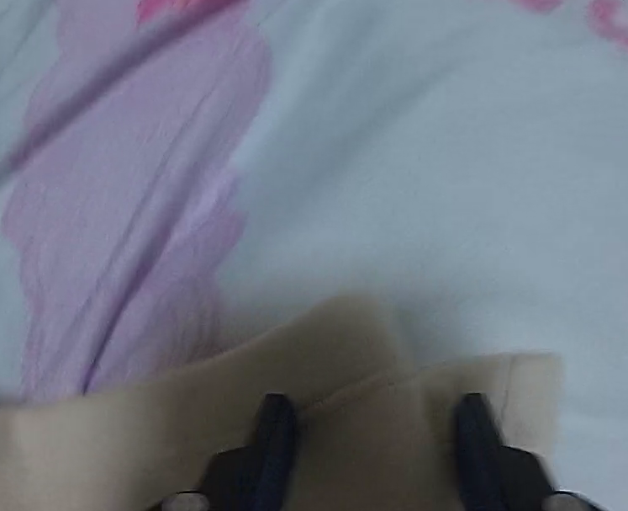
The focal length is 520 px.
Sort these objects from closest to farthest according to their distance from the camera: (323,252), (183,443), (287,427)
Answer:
(287,427) < (183,443) < (323,252)

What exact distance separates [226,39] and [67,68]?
0.077 metres

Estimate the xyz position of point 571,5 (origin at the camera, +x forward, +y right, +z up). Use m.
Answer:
(0.188, 0.109, 0.111)

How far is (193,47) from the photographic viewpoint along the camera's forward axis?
0.214 metres

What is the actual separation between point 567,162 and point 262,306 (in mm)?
108

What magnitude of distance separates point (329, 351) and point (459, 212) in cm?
6.1

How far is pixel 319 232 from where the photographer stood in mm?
159

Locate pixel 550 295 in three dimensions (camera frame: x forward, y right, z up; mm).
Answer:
(138, 68, -11)

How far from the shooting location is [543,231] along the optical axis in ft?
0.478

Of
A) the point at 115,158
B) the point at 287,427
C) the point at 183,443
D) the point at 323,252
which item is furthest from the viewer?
the point at 115,158

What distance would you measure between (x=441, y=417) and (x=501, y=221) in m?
0.066

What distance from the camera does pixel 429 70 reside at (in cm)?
17.8

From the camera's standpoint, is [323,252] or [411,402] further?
[323,252]

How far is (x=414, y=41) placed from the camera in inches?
7.36

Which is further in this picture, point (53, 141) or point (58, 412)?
point (53, 141)

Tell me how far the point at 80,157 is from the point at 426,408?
0.531ft

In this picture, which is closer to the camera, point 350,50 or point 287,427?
point 287,427

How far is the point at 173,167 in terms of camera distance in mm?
184

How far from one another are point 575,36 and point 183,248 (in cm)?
16.9

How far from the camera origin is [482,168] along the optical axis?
15.6 centimetres

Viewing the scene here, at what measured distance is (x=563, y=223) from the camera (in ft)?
0.479

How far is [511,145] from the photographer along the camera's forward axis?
0.158 meters

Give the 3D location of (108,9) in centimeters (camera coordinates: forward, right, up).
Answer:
(22.4, -10.5, 12.1)
